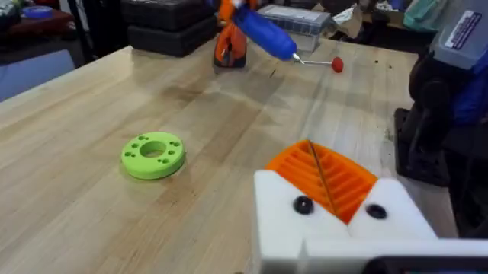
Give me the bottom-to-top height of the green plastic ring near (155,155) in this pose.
About 0.022 m
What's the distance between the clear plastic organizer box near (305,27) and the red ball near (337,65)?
About 0.152 m
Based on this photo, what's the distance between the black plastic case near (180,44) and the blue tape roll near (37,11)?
About 1.094 m
